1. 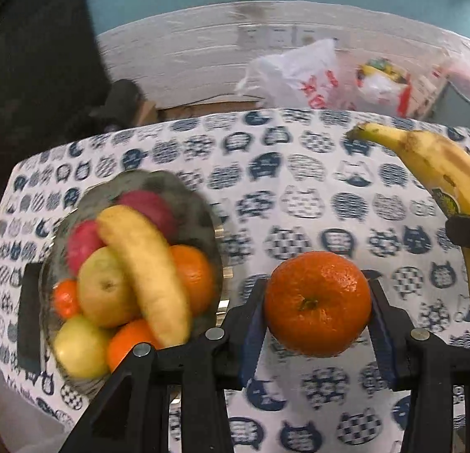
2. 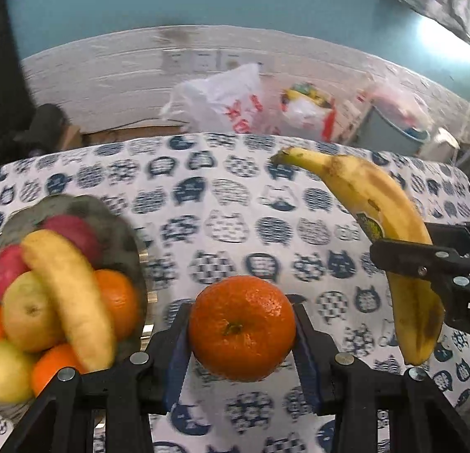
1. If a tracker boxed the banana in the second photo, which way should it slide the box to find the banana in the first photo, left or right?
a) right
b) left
a
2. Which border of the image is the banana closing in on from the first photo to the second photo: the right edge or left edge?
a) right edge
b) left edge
b
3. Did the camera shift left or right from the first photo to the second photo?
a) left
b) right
b
